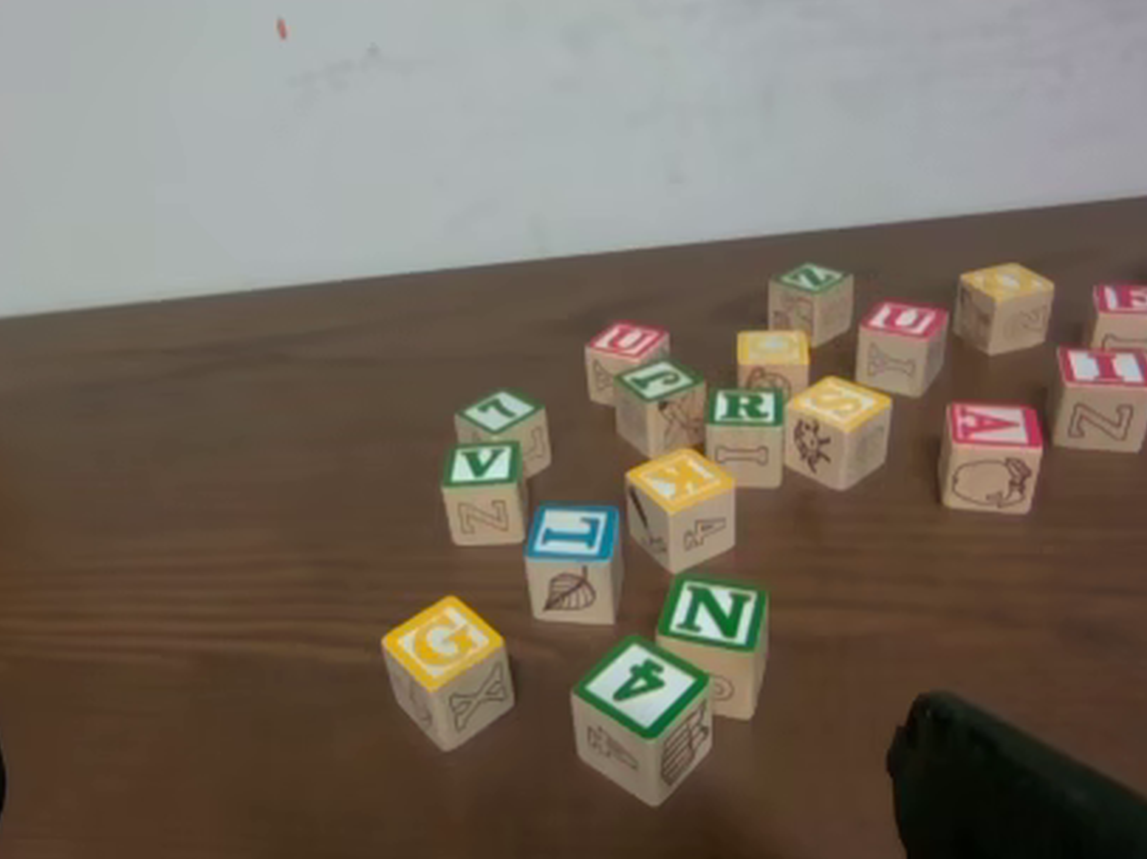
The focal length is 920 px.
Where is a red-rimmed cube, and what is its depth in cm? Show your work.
Pixel: (1106, 382)
Edges: (1101, 447), (1107, 351)
Size in the image = √((1107 - 1101)² + (447 - 351)²) = 96 px
Actual size ≈ 3.8 cm
Depth = focal length × actual size / size in the image = 920 × 3.8 / 96 = 36.4 cm
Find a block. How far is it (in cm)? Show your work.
Pixel: (642, 690)
Edges: (582, 676), (702, 756)
Size in the image = √((702 - 582)² + (756 - 676)²) = 144 px
Actual size ≈ 4.2 cm
Depth = focal length × actual size / size in the image = 920 × 4.2 / 144 = 26.8 cm
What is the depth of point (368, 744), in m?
0.301
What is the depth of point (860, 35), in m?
0.521
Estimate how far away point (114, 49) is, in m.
0.577
